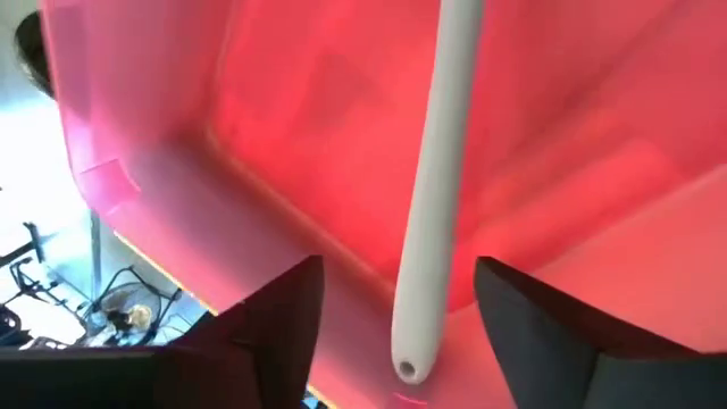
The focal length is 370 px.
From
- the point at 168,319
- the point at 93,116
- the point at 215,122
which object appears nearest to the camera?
the point at 93,116

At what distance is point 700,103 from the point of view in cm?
10.3

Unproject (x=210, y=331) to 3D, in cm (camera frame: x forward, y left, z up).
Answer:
(6.3, 2.7, -2.1)

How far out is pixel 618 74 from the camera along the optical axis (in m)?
0.11

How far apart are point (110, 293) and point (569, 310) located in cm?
328.4

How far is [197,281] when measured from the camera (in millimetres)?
162

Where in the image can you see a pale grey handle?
(437, 193)

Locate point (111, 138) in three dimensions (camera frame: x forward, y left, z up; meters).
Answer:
(0.159, 0.111, 0.031)

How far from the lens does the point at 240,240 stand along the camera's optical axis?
0.613 feet

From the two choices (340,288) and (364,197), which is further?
(340,288)

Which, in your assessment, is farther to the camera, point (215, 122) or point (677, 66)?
point (215, 122)

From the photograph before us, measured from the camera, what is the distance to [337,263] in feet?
0.67

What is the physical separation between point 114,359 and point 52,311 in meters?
4.50

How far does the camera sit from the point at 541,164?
13.2cm

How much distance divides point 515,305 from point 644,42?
0.08 metres

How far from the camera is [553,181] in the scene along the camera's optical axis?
13.3 cm

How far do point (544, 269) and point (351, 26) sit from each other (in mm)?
126

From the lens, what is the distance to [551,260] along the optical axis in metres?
0.15
